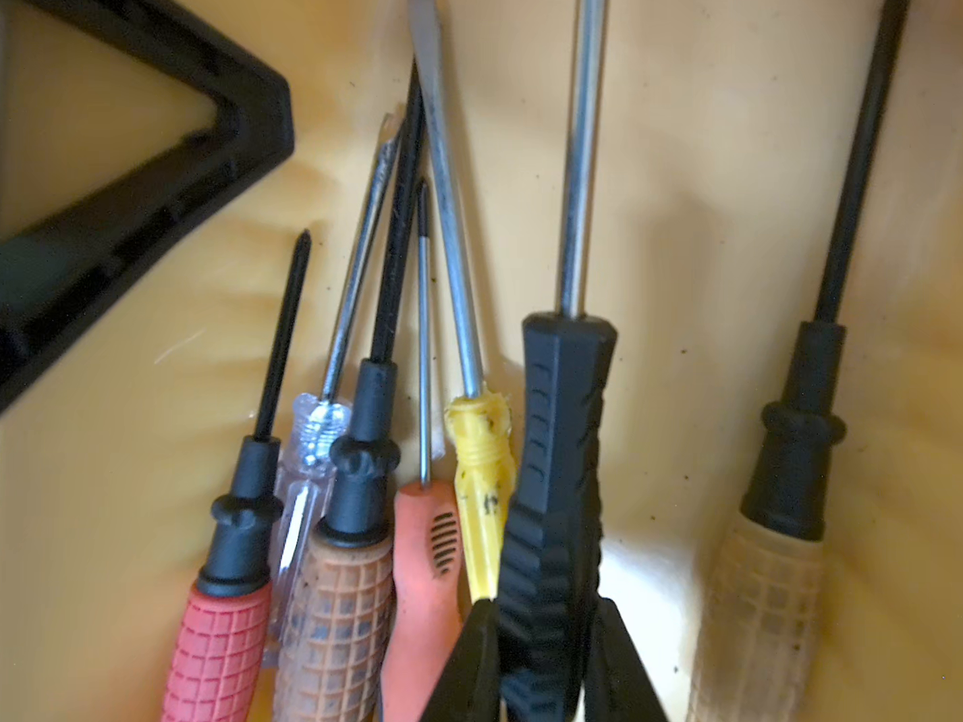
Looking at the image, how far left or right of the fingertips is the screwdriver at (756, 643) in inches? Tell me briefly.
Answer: 1.9 in to the right or so.
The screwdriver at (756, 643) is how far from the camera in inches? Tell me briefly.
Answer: Around 3.8 in.
